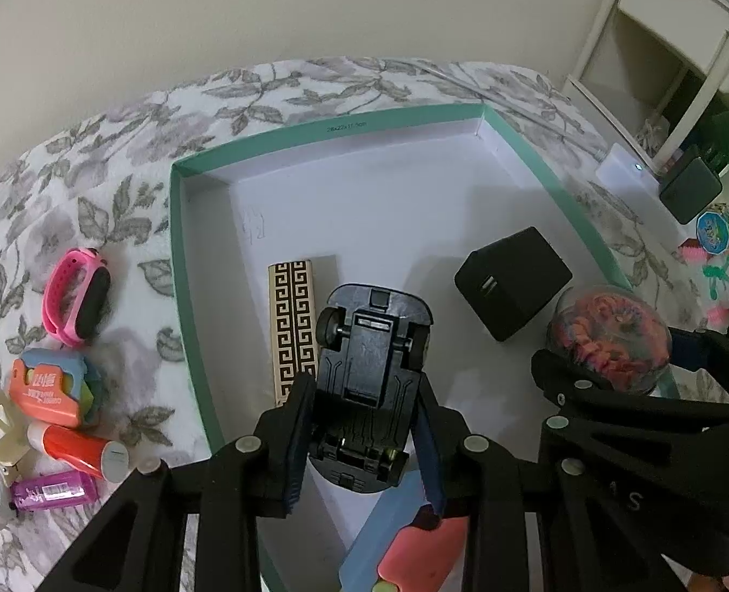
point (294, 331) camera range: 0.141m
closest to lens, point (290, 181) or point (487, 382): point (487, 382)
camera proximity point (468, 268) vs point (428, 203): point (468, 268)
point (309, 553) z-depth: 0.113m
